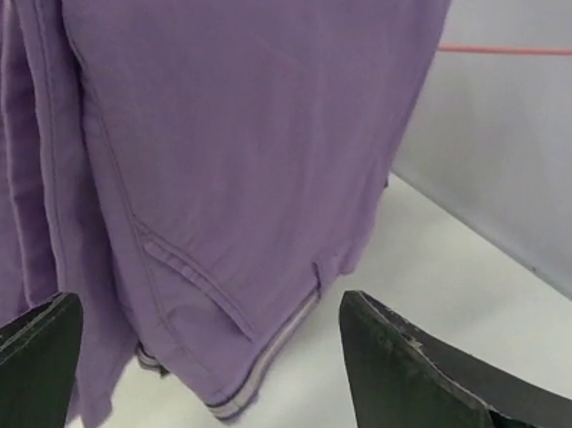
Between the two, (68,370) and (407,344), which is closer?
(407,344)

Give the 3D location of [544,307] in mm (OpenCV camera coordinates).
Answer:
(285, 104, 654)

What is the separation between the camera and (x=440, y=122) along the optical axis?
0.770m

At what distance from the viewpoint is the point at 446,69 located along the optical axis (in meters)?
0.738

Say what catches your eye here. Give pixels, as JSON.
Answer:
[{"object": "trousers", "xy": [224, 99]}]

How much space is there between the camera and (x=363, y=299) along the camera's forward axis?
5.67 inches

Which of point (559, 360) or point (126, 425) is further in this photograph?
point (559, 360)

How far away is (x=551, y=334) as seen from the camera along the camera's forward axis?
0.622m

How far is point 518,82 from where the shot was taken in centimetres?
67.3

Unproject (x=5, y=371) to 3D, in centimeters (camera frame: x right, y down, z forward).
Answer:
(-4.9, 2.8, 9.2)

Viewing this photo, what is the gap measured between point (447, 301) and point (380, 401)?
548 millimetres

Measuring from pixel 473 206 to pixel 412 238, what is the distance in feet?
0.357

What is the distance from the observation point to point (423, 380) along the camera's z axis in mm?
96

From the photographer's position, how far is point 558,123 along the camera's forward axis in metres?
0.651

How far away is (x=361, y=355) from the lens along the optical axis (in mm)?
134

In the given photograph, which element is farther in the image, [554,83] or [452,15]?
[452,15]

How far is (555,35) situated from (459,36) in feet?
0.377

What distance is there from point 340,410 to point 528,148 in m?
0.385
